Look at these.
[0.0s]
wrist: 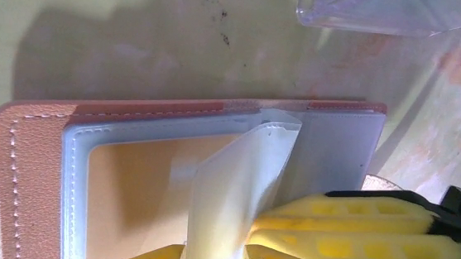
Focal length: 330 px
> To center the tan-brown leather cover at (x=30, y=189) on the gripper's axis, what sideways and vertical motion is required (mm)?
Left by 44mm; up by 24mm
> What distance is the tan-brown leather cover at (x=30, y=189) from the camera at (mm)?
77mm
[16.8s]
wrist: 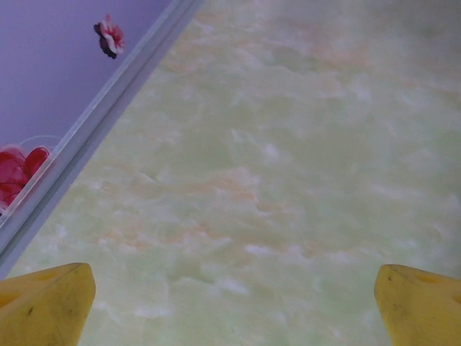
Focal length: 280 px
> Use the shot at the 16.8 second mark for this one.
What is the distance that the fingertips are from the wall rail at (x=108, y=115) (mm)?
216mm
